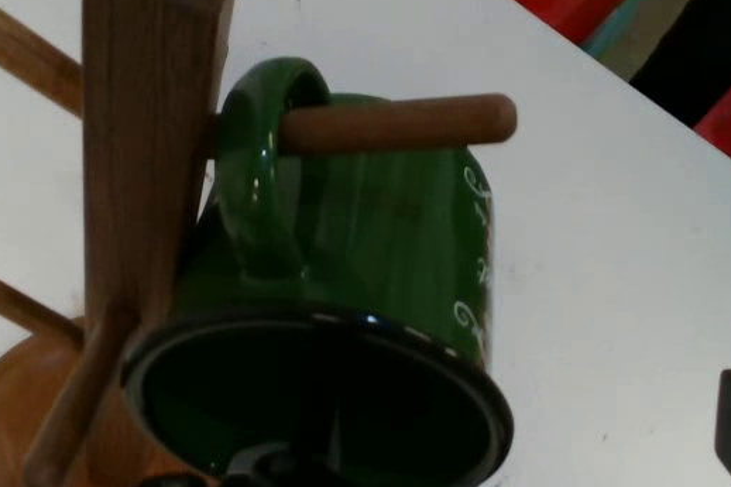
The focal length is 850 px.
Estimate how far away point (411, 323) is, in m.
0.174
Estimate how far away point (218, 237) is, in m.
0.196
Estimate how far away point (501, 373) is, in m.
0.484
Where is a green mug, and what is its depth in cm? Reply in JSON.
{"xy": [335, 277], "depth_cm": 17.7}
